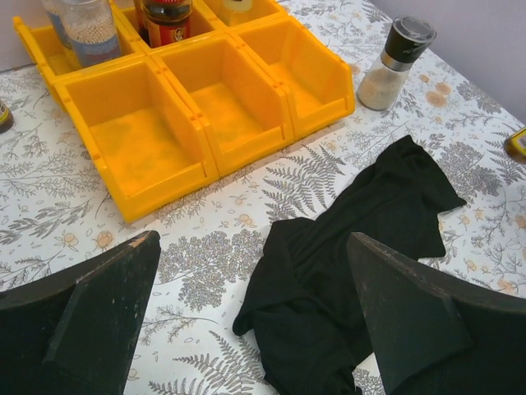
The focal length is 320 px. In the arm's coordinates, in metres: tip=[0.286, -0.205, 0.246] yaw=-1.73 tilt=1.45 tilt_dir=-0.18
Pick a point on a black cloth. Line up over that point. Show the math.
Black cloth: at (302, 310)
Where the gripper would land: (221, 332)
Offset right in the picture ≈ 0.074 m
Offset up in the picture ≈ 0.014 m
Picture right, in the arm's axes = (cos(yaw), sin(yaw)) = (cos(-1.73), sin(-1.73)) = (-0.159, -0.987)
Picture up, in the arm's axes = (-sin(yaw), cos(yaw)) = (0.987, -0.159)
Move = offset right · picture right + offset up · picture up = 0.074 · (-0.159, -0.987) + 0.014 · (0.987, -0.159) = (0.002, -0.075) m
Goal = tip + move = (0.286, -0.205) + (0.002, -0.075) = (0.288, -0.280) m
Length of the move = √(0.002² + (-0.075)²) = 0.075 m
Lined up to begin with (within 0.02 m)? 0.075 ≥ 0.02, so no
